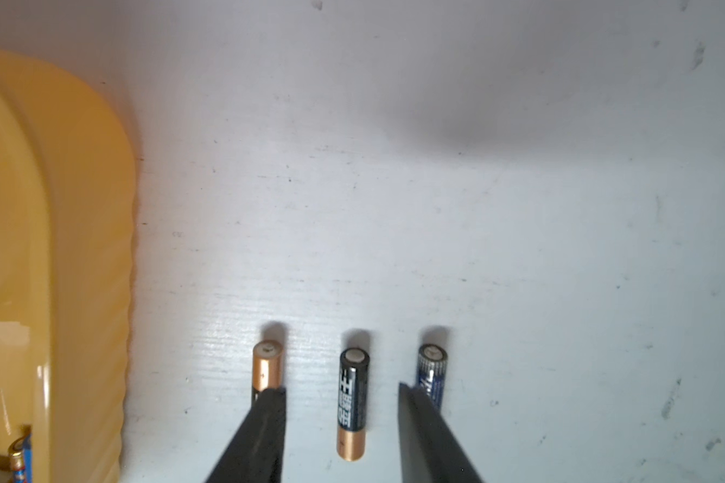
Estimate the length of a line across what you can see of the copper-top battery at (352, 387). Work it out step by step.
Real span ~ 5.1 cm
Endpoints: (349, 461), (355, 347)
Apparent span = sqrt((355 - 349)**2 + (461 - 347)**2) = 114 px
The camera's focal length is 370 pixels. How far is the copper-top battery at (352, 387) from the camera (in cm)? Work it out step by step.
Distance = focal length * real span / apparent span = 370 * 5.1 / 114 = 16.6 cm
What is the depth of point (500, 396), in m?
0.176
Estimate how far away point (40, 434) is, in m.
0.108
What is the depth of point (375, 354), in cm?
17.4
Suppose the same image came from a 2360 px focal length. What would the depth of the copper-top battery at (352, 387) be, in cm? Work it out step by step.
Distance = focal length * real span / apparent span = 2360 * 5.1 / 114 = 105.6 cm
